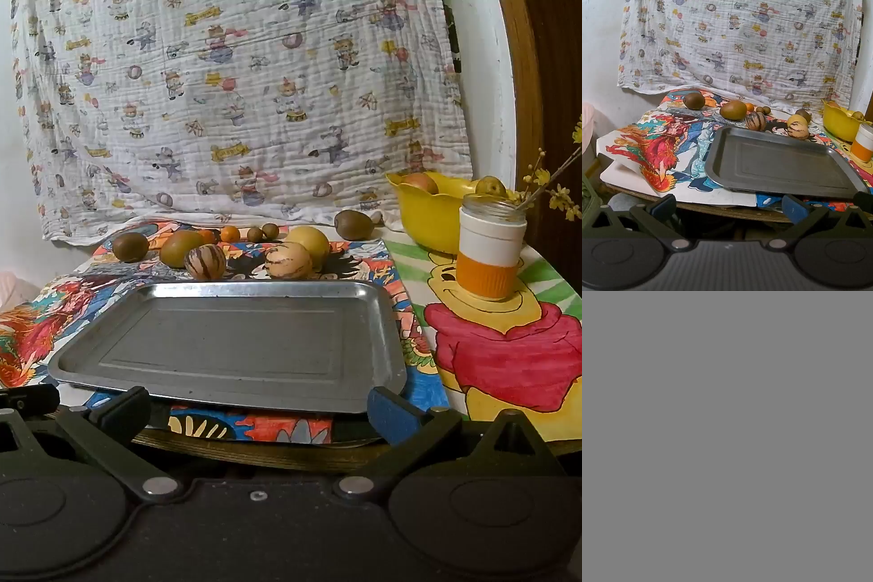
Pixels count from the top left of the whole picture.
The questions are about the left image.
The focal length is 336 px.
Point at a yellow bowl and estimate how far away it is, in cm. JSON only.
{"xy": [430, 215], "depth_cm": 39.8}
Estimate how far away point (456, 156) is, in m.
0.480
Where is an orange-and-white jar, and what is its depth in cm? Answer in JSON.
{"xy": [490, 251], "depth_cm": 29.0}
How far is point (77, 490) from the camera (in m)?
0.049
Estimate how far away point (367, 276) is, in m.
0.391
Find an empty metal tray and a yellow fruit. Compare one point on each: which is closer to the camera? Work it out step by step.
Empty metal tray: at (238, 340), depth ≈ 30.7 cm
Yellow fruit: at (310, 239), depth ≈ 41.4 cm
Comparison: 30.7 < 41.4
Closer: empty metal tray
